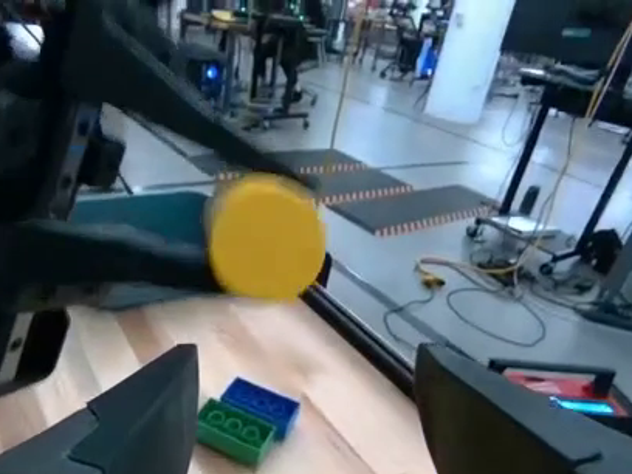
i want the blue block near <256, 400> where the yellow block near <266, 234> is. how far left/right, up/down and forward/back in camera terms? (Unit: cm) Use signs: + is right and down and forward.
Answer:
0.3, -11.6, -31.1
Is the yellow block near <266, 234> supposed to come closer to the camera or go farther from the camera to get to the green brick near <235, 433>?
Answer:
farther
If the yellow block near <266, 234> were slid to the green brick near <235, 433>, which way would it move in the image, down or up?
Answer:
down
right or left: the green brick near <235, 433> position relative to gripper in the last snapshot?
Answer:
left
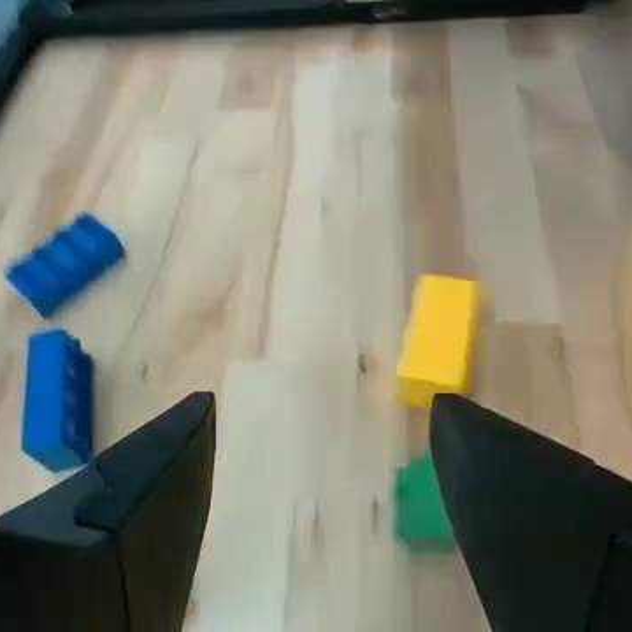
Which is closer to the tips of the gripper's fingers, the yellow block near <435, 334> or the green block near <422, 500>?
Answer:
green block
